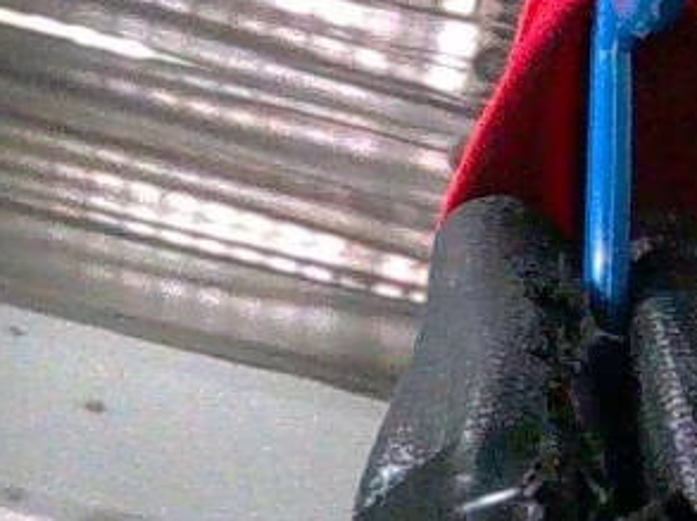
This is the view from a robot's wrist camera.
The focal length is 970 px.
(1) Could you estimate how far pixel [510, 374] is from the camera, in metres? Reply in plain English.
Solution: The distance between the lens and pixel [510, 374] is 0.065 m.
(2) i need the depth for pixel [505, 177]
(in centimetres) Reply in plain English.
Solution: In this image, the depth of pixel [505, 177] is roughly 9.8 cm.
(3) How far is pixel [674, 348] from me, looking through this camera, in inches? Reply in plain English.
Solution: Seen from the camera, pixel [674, 348] lies at a depth of 2.7 in.
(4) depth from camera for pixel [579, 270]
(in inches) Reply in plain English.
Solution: From the lens, pixel [579, 270] is about 3.1 in away.
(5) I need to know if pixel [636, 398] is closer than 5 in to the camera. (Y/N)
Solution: Y
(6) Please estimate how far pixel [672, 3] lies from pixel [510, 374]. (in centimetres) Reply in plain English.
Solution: The direct distance between pixel [672, 3] and pixel [510, 374] works out to 2.9 cm.
